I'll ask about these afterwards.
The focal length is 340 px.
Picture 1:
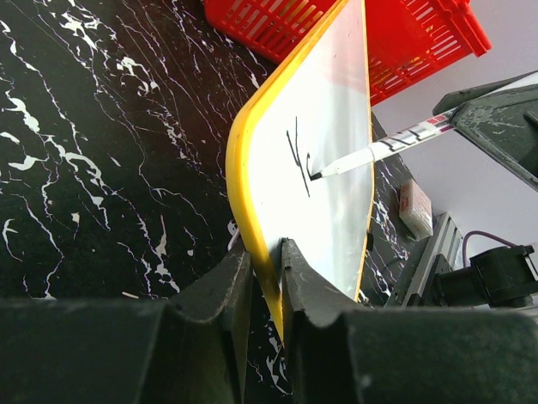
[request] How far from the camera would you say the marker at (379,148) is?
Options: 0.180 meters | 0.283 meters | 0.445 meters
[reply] 0.180 meters
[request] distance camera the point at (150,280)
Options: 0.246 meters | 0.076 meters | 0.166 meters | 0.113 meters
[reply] 0.246 meters
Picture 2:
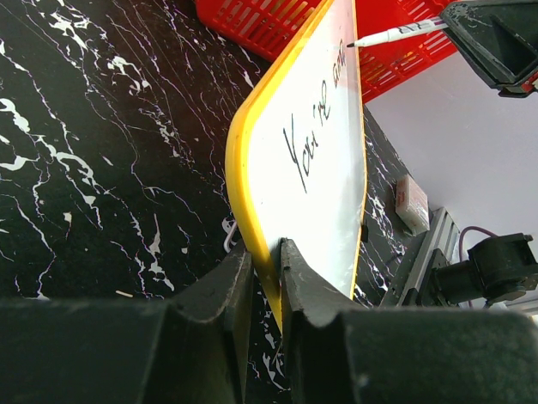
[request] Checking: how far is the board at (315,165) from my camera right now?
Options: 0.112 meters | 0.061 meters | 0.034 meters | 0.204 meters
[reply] 0.204 meters
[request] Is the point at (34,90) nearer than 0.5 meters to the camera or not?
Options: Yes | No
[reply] Yes
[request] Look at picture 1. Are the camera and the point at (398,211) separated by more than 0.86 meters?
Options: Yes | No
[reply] No
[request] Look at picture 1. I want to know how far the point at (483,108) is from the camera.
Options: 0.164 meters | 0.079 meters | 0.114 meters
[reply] 0.164 meters
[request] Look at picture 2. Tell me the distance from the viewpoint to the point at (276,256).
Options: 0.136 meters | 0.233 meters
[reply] 0.136 meters
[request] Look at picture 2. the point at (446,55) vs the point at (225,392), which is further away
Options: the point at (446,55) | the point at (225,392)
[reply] the point at (446,55)
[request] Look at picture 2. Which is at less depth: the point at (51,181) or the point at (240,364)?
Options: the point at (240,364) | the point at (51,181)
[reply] the point at (240,364)
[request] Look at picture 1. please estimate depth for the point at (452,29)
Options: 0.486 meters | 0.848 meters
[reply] 0.486 meters
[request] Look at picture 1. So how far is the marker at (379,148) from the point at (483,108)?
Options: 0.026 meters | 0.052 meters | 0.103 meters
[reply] 0.052 meters
